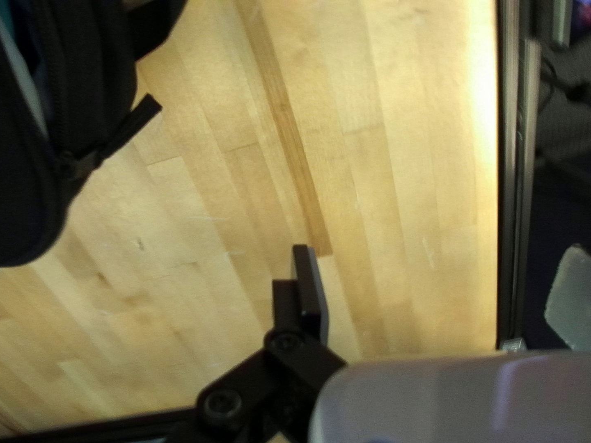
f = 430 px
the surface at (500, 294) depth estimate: 39.9 centimetres
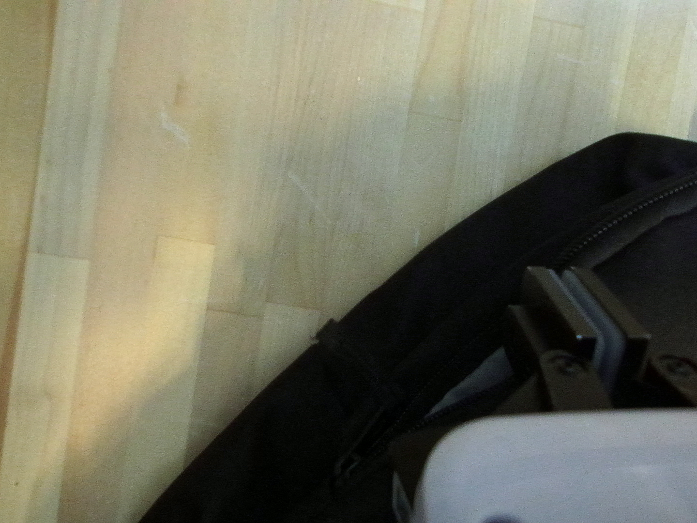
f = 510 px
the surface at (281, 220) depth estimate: 26.2 centimetres
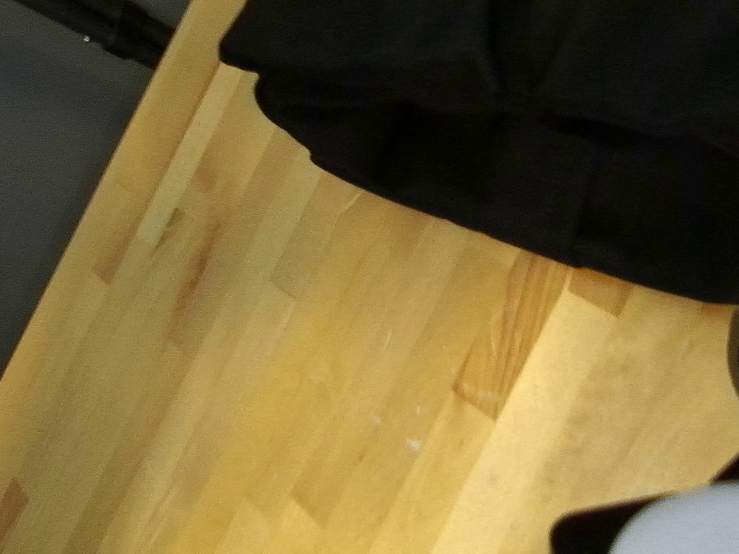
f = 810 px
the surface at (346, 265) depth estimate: 40.9 centimetres
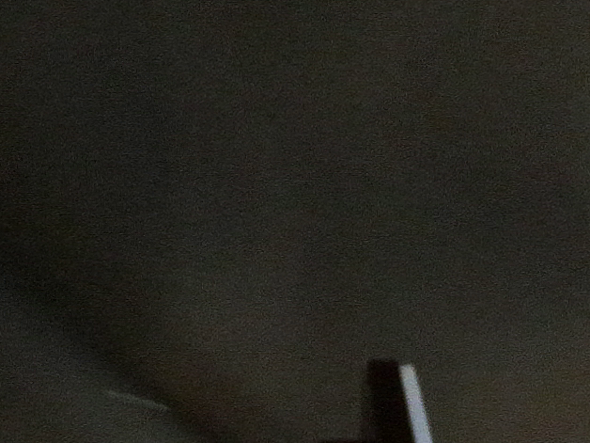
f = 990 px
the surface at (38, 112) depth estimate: 27.3 centimetres
